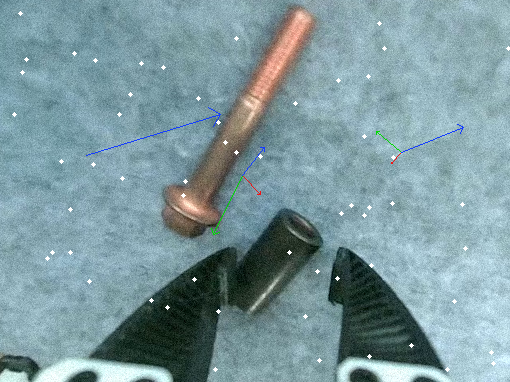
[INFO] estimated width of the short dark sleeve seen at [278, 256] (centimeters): 1.7
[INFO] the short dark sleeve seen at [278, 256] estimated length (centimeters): 3.7
